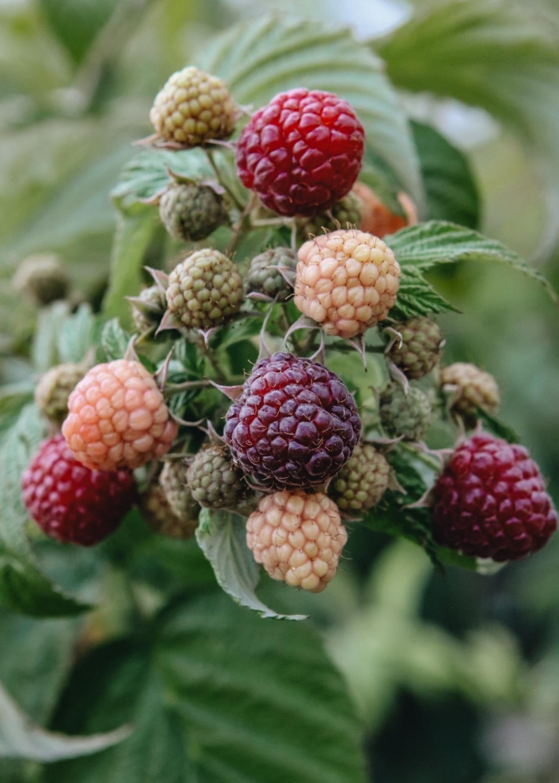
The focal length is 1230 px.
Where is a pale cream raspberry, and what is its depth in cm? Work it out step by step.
Location: (118, 417)
Opposite edges: (113, 361), (122, 467)
Size in pixels = sqrt((122 - 113)^2 + (467 - 361)^2) = 106 px
True size ≈ 1.5 cm
Depth = focal length * true size / size in pixels = 1230 * 1.5 / 106 = 17.4 cm
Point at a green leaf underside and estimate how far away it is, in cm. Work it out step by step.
Location: (316, 68)
Opposite edges: (228, 29), (410, 134)
Size in pixels = sqrt((410 - 228)^2 + (134 - 29)^2) = 210 px
True size ≈ 3.9 cm
Depth = focal length * true size / size in pixels = 1230 * 3.9 / 210 = 22.8 cm
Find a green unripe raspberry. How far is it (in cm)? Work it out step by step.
Location: (193, 109)
Opposite edges: (149, 112), (236, 107)
Size in pixels = sqrt((236 - 149)^2 + (112 - 107)^2) = 87 px
True size ≈ 1.3 cm
Depth = focal length * true size / size in pixels = 1230 * 1.3 / 87 = 18.4 cm
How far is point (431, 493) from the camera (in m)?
0.187
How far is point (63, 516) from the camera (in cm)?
19.1
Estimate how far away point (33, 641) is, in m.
0.258
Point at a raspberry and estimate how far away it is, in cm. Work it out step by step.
Location: (292, 424)
Opposite edges: (265, 486), (317, 364)
Size in pixels = sqrt((317 - 265)^2 + (486 - 364)^2) = 133 px
True size ≈ 1.8 cm
Depth = focal length * true size / size in pixels = 1230 * 1.8 / 133 = 16.6 cm
